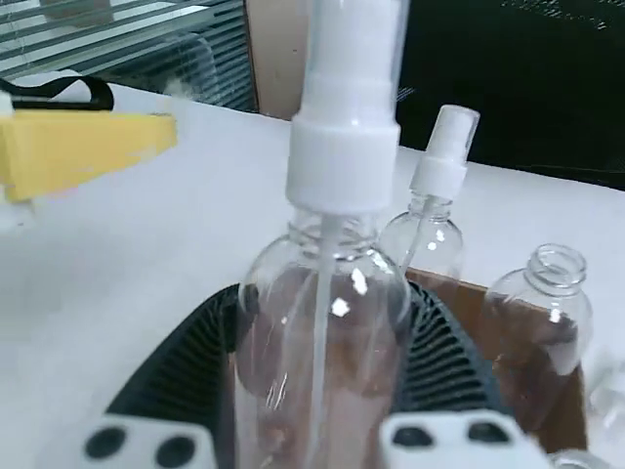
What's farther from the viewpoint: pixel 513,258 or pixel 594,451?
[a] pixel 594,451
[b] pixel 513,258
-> [b] pixel 513,258
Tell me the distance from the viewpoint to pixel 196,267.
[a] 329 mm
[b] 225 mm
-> [a] 329 mm
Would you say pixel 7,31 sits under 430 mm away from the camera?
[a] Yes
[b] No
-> [b] No
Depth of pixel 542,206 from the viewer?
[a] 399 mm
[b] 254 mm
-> [a] 399 mm
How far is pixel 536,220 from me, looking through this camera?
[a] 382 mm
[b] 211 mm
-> [a] 382 mm
